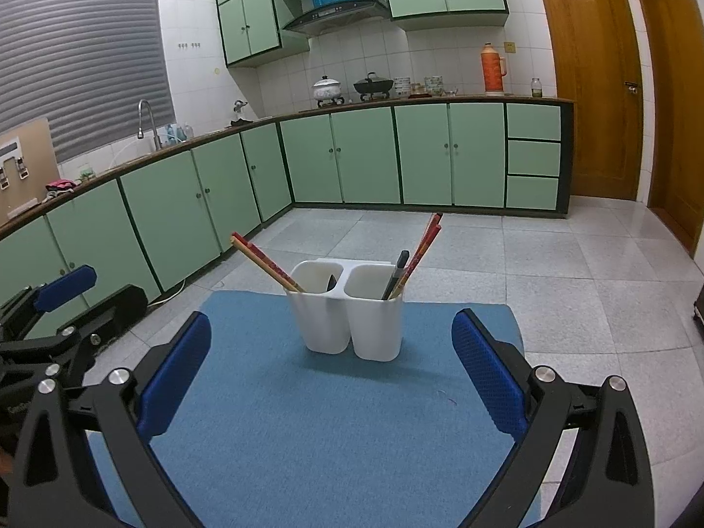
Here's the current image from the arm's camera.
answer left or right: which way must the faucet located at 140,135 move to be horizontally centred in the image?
Right
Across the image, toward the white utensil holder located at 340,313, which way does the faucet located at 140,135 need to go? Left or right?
Right
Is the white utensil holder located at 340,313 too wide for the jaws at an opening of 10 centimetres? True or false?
True
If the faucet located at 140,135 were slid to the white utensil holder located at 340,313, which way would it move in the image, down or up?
Down
